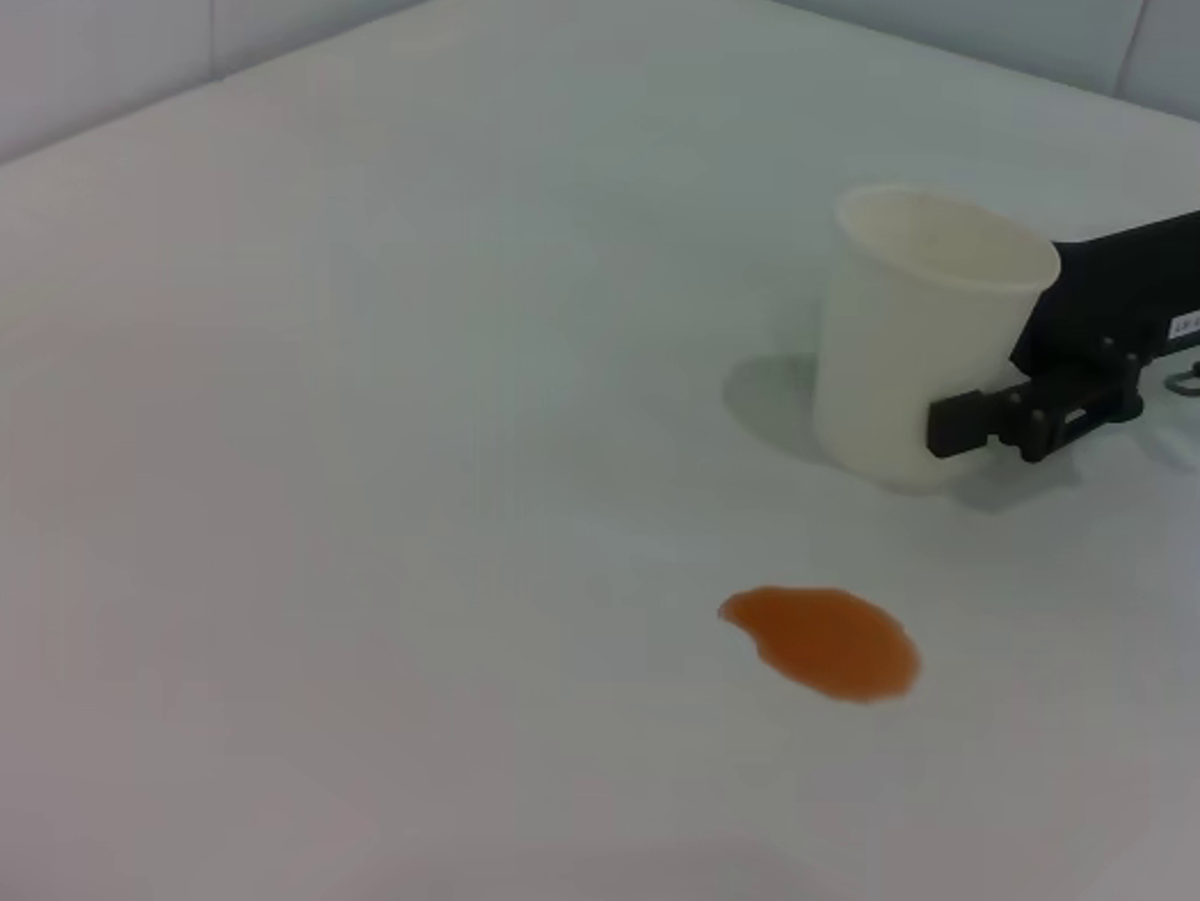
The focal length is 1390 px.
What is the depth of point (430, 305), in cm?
49.3
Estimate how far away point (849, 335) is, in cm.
44.0
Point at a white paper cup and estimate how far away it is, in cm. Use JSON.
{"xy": [940, 282], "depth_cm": 41.0}
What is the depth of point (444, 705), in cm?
33.2
